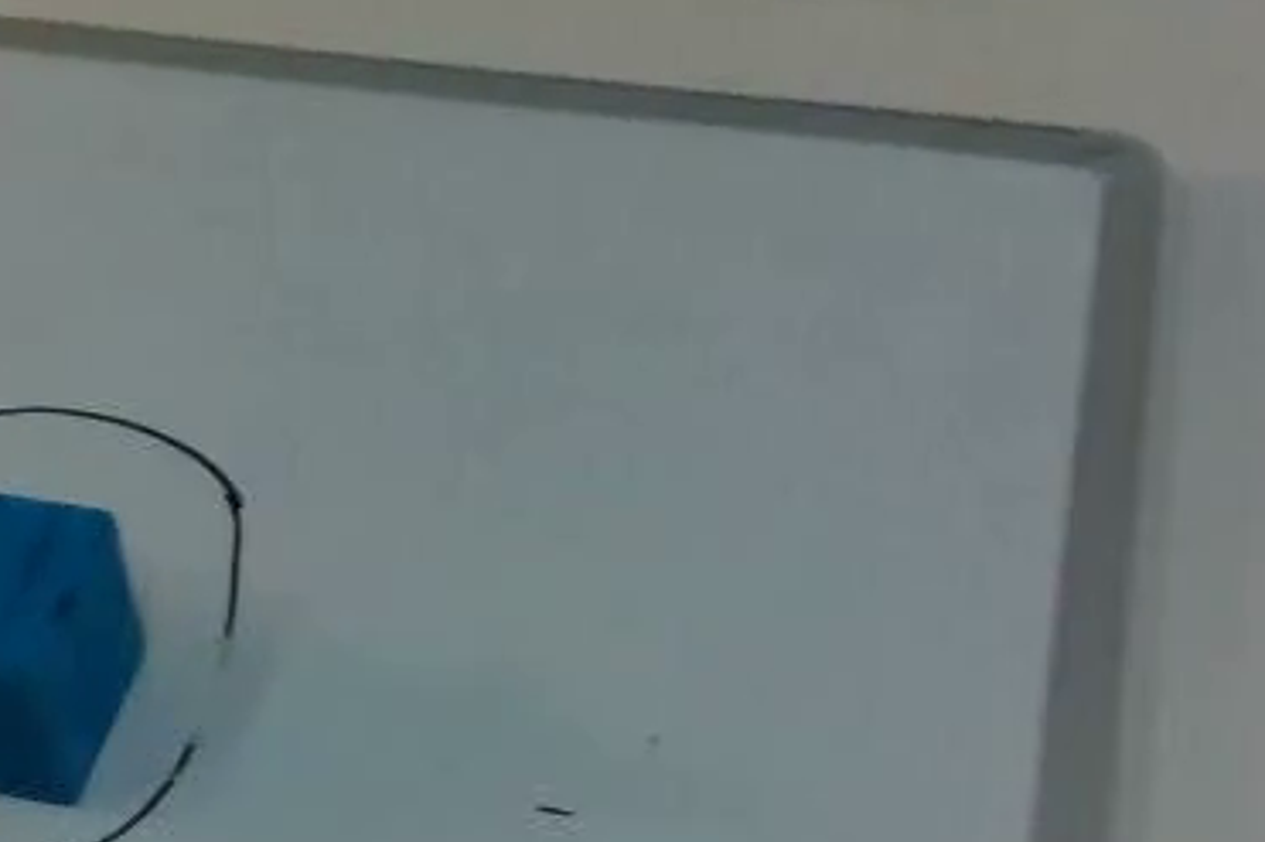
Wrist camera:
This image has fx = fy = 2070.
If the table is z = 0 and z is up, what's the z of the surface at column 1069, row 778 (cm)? 0.0 cm
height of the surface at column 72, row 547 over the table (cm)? 5.5 cm
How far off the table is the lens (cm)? 38.3 cm
